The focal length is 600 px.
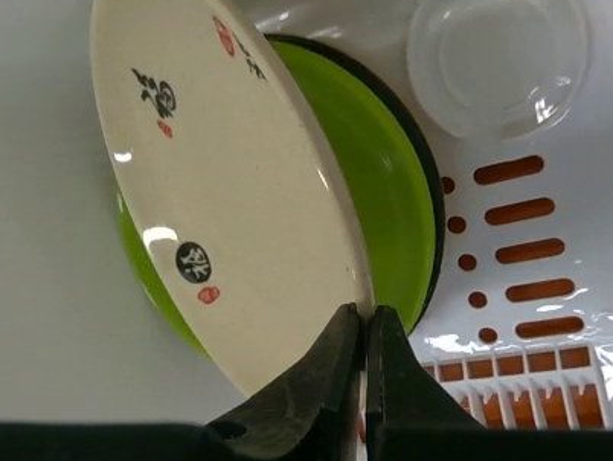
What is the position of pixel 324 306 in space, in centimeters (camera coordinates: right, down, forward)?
(0.6, 2.4, 18.7)

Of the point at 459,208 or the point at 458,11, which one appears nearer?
the point at 458,11

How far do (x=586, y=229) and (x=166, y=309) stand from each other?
195mm

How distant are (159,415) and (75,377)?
0.05 m

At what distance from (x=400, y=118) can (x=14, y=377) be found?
181 millimetres

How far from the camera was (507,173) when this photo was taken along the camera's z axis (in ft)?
0.79

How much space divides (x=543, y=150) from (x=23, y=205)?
21.4 cm

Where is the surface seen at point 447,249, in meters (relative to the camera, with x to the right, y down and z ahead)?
(0.064, 0.009, 0.265)

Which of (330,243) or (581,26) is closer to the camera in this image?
(330,243)

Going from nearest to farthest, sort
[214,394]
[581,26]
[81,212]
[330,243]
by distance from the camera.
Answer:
[330,243] < [581,26] < [81,212] < [214,394]

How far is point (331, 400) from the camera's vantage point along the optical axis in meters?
0.09

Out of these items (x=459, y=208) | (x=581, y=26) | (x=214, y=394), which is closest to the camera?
(x=581, y=26)

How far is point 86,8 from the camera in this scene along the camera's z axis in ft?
0.72

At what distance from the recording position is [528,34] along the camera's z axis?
222 millimetres

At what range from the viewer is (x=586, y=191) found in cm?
22.9

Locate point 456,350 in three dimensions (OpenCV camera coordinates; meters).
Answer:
(0.071, 0.057, 0.276)

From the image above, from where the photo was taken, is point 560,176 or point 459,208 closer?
point 560,176

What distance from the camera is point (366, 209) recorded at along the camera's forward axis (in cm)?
23.1

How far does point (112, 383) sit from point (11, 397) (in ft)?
0.14

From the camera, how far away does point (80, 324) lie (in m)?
0.28

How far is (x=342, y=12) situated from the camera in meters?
0.25

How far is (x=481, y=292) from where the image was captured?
263 millimetres

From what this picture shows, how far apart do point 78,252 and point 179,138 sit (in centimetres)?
9.0
